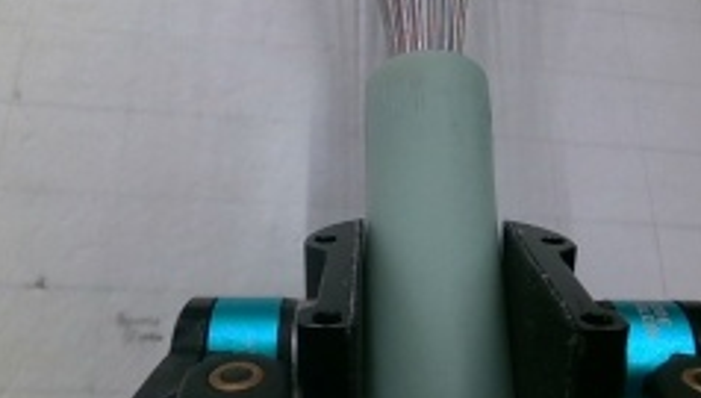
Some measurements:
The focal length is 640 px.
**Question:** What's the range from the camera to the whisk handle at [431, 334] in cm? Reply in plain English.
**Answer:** I'd estimate 8 cm.

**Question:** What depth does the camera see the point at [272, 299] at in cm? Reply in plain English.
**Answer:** Looks like 8 cm.

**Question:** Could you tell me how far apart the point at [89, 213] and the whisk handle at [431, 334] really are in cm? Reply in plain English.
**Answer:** Close to 8 cm.

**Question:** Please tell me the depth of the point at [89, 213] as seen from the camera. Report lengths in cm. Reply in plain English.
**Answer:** 13 cm from the camera.

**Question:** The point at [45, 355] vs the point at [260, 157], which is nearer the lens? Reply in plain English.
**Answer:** The point at [45, 355] is the nearer one.

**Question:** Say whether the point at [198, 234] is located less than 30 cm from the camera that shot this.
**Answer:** Yep

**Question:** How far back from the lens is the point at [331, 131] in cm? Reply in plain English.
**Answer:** Its depth is about 14 cm.

